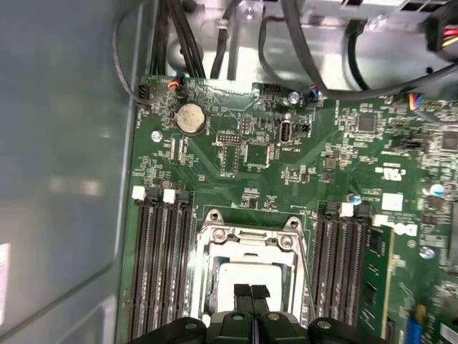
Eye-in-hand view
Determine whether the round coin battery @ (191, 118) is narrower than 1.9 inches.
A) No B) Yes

B

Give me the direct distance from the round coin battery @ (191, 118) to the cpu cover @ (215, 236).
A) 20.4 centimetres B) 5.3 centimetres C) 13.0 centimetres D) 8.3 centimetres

D

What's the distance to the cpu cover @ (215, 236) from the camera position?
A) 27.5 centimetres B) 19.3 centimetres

B

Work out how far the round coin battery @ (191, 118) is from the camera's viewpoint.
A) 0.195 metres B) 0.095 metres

A

